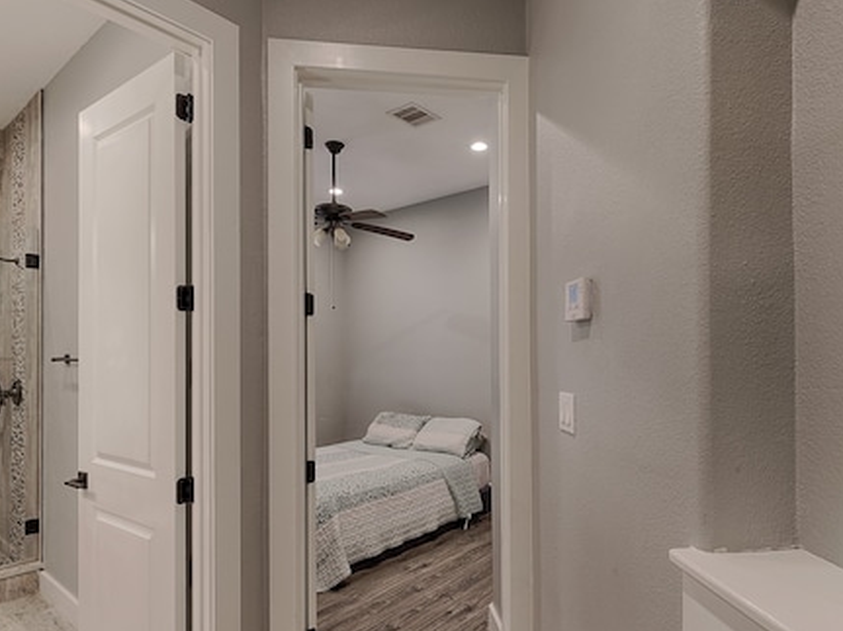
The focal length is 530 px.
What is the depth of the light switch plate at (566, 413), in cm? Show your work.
Edges: (566, 391), (566, 433)
True size: about 12.0 cm
Apparent size = 433 - 391 = 42 px
Distance from the camera = focal length * true size / apparent size = 530 * 12.0 / 42 = 151.4 cm
